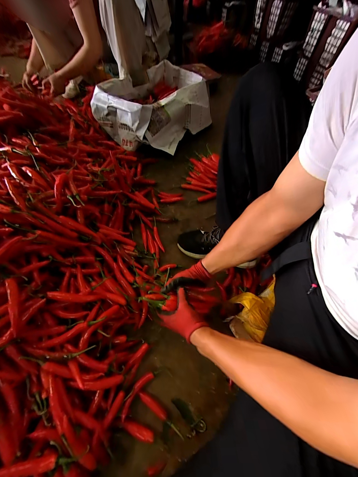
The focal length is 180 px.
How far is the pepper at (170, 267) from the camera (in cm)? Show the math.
Edge pixels: (159, 269), (182, 265)
Actual size: about 8.1 cm
Apparent size = sqrt((182 - 159)^2 + (269 - 265)^2) = 23 px
Distance from the camera = focal length * actual size / apparent size = 180 * 8.1 / 23 = 63.4 cm
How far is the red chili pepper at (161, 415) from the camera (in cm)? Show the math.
Edge pixels: (139, 393), (184, 438)
Actual size: about 15.6 cm
Apparent size = sqrt((184 - 139)^2 + (438 - 393)^2) = 64 px
Distance from the camera = focal length * actual size / apparent size = 180 * 15.6 / 64 = 43.9 cm
